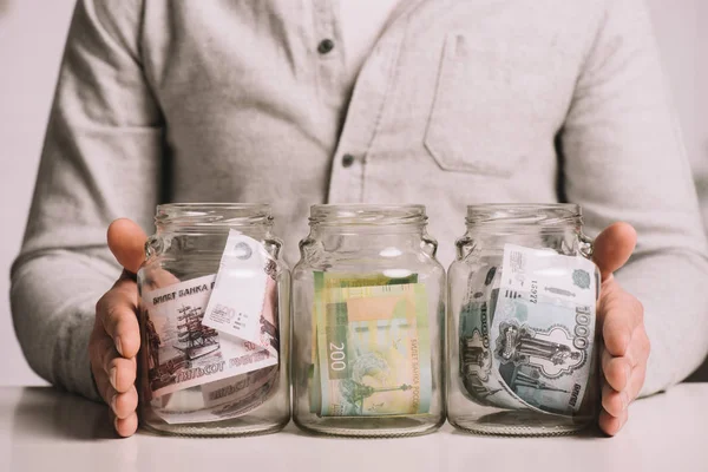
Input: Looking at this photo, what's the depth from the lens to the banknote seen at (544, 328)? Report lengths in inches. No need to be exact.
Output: 34
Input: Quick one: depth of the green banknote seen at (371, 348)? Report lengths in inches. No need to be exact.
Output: 34
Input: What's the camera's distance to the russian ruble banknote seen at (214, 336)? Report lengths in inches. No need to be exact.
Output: 34
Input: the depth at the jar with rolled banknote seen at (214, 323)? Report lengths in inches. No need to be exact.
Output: 34
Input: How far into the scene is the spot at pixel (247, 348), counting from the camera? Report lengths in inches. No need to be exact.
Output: 34
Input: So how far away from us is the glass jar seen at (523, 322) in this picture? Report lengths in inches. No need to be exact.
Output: 34
